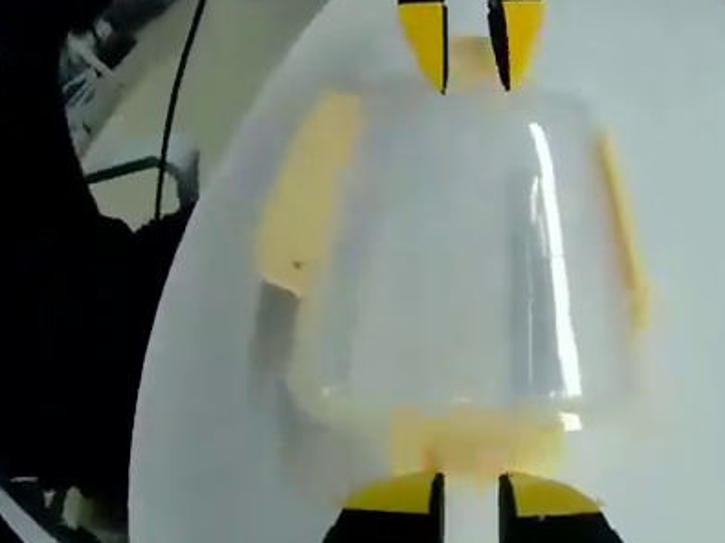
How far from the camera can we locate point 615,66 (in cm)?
34.4

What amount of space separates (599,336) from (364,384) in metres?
0.143

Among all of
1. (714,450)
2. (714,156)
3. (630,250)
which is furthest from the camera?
(714,156)

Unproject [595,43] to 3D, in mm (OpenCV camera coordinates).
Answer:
(275, -314, 376)

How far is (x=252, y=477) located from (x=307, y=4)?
293.0 cm

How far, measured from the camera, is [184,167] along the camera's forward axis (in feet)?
1.684

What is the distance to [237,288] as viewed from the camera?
25.4 cm

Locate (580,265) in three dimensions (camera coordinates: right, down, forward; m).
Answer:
(0.141, -0.006, 0.224)

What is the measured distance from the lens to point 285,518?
0.180 meters

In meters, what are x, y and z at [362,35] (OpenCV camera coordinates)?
(-0.019, -0.283, 0.409)

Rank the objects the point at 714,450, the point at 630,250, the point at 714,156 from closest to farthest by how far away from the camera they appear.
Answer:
the point at 714,450 < the point at 630,250 < the point at 714,156

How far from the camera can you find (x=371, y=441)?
0.635 feet

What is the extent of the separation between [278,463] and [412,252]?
0.499ft

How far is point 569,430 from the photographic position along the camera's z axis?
0.176 meters

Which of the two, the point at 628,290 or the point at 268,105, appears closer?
the point at 628,290

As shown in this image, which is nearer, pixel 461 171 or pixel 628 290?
pixel 628 290

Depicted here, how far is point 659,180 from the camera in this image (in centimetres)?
25.2

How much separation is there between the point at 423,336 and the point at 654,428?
0.151m

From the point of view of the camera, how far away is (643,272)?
0.701ft

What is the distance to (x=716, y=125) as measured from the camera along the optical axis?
28.6 cm

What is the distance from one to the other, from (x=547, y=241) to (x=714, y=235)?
16.0 cm

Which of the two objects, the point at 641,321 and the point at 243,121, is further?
the point at 243,121

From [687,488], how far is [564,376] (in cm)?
11.1
